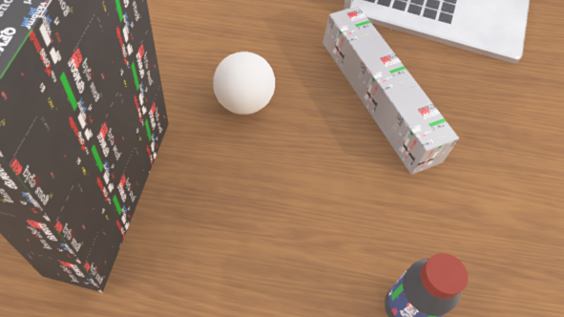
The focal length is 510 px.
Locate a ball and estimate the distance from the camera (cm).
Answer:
[243, 83], 50.7 cm

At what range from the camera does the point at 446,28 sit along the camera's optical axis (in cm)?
63.4

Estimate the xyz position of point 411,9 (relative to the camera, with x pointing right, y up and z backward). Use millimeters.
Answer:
(160, 186, -645)

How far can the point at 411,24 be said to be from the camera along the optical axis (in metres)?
0.633

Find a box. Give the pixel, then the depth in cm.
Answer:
(40,82), 26.1 cm

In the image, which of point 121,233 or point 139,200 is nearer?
point 121,233

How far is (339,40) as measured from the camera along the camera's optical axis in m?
0.580

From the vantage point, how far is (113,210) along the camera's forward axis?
0.426 m

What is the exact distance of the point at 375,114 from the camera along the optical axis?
0.563m

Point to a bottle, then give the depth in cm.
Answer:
[426,292], 39.7 cm

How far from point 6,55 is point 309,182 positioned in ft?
1.118

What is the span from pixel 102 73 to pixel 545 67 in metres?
0.522

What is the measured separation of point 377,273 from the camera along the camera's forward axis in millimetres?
483

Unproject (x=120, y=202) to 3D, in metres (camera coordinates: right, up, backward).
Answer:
(-0.142, -0.039, -0.442)

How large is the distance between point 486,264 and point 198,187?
27.9 centimetres

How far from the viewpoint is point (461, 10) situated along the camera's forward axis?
2.137ft

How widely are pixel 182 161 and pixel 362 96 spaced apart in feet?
0.693

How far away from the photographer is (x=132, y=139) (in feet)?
1.423
